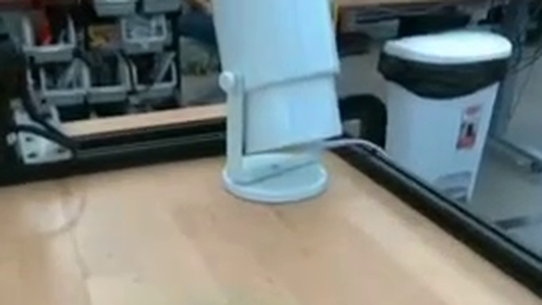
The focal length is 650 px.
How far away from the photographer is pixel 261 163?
0.626m

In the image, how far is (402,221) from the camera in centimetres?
58.1

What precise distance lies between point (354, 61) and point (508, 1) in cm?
124.9

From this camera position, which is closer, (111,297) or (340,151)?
(111,297)

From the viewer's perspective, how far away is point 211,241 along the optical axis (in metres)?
0.541

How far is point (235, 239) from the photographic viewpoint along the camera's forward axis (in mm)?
546

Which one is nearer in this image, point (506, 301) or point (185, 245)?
point (506, 301)

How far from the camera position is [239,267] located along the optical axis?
0.501m

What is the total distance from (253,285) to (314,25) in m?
0.237

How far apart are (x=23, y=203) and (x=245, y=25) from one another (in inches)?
10.52

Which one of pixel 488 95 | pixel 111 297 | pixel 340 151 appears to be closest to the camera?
pixel 111 297

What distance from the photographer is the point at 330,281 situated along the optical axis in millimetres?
487

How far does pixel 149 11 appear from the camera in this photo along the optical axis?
216.9 cm

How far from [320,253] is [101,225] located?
195 millimetres

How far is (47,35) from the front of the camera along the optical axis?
2143 millimetres

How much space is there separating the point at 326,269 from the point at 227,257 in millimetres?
79

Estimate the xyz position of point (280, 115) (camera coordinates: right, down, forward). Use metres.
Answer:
(0.006, -0.031, 0.581)

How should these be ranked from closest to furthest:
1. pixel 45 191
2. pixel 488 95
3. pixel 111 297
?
1. pixel 111 297
2. pixel 45 191
3. pixel 488 95

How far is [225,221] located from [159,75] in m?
1.730

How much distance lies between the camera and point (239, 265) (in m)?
0.505

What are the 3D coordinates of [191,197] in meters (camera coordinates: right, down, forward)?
(-0.078, 0.044, 0.619)

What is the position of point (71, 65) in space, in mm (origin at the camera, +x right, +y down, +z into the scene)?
(-690, -300, 2202)
